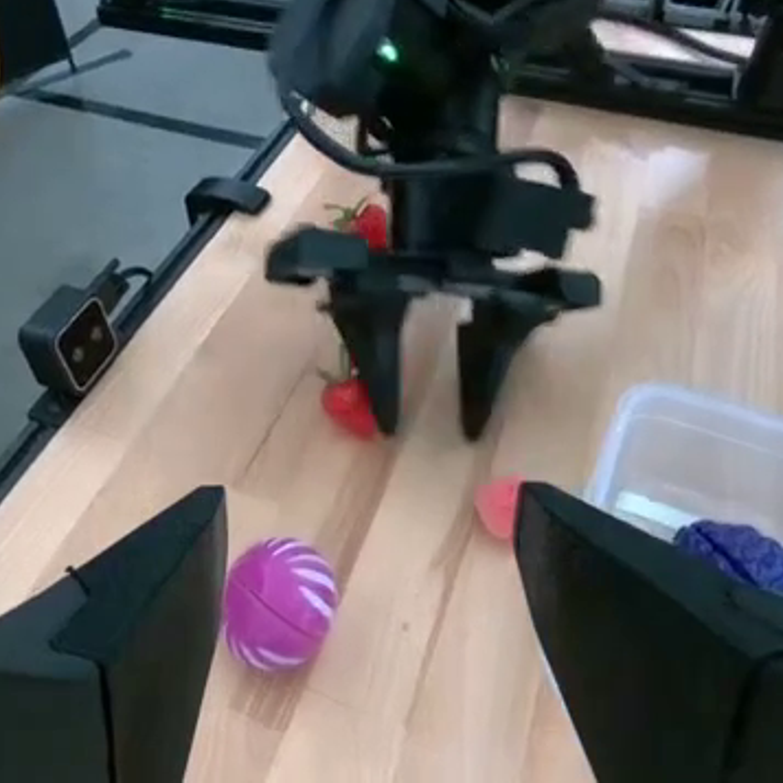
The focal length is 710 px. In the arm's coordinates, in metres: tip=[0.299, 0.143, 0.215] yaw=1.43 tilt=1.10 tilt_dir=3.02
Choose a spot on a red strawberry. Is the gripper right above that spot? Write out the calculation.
Red strawberry: at (345, 395)
Spot straight below the gripper: below the image
Offset right in the image ≈ 0.004 m
Offset up in the image ≈ 0.195 m
Image right, in the arm's axes = (cos(yaw), sin(yaw)) = (cos(1.43), sin(1.43)) = (0.140, 0.990)
Image up, in the arm's axes = (-sin(yaw), cos(yaw)) = (-0.990, 0.140)
Move = offset right × image right + offset up × image up = 0.004 × (0.140, 0.990) + 0.195 × (-0.990, 0.140) = (-0.192, 0.031) m
New position = tip + move = (0.299, 0.143) + (-0.192, 0.031) = (0.107, 0.174) m
Length of the move = √((-0.192)² + 0.031²) = 0.194 m
Lined up (within 0.02 m)? 0.194 ≥ 0.02, so no
